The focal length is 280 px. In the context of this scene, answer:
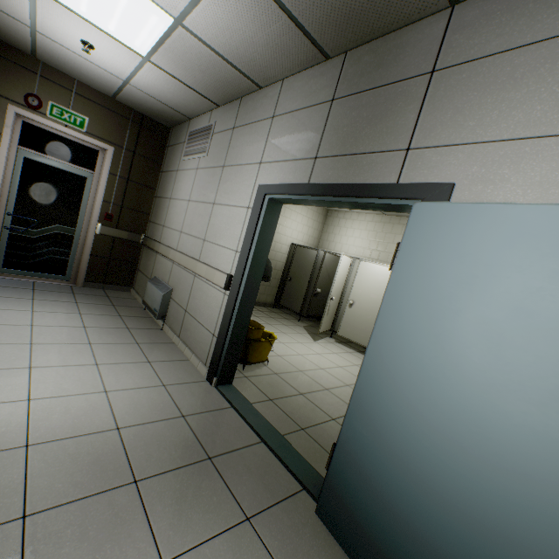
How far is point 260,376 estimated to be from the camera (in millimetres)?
3537

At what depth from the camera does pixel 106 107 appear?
4.68m

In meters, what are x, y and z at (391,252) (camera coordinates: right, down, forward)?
(2.83, -0.67, 7.04)

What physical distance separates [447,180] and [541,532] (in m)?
1.59

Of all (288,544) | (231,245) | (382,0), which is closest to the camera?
(288,544)

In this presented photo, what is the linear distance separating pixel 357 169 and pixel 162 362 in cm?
284

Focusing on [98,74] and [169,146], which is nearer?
[98,74]

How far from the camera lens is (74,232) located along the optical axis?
495 centimetres

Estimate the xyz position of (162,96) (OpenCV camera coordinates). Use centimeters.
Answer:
(-170, -268, 409)

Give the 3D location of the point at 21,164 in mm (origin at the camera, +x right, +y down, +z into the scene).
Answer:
(-3990, -1775, 4320)

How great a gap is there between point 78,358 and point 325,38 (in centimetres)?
364

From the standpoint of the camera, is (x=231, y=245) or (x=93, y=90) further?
(x=93, y=90)

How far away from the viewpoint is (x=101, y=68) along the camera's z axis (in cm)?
379

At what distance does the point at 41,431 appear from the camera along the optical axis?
184cm

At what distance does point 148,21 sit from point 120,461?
3664mm

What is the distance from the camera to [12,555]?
47.0 inches

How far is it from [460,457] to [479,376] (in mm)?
371

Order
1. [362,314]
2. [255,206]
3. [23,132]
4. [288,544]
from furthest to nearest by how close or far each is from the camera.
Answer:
[362,314]
[23,132]
[255,206]
[288,544]

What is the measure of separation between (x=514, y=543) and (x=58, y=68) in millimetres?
6633

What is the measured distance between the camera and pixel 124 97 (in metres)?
4.52

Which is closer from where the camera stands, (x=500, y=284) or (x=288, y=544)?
(x=500, y=284)

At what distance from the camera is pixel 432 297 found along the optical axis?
1.45 metres

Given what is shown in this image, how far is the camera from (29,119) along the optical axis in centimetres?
423
